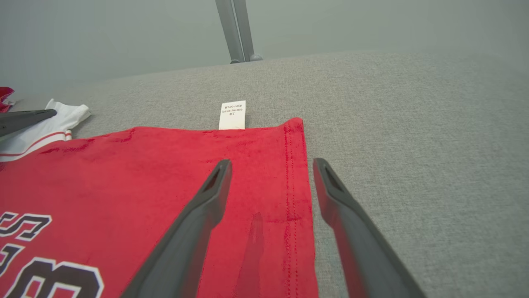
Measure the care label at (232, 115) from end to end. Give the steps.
Actual size: about 2.7 cm
Endpoints: (220, 115), (244, 115)
Size in the image = 244 - 220 = 24 px
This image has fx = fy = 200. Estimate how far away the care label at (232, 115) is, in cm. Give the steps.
Depth = focal length * actual size / size in the image = 200 * 2.7 / 24 = 22.5 cm
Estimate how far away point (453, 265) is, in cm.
12.1
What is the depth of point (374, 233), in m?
0.065
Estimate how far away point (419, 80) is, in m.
0.233
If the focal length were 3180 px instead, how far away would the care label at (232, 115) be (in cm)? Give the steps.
Depth = focal length * actual size / size in the image = 3180 * 2.7 / 24 = 357.8 cm
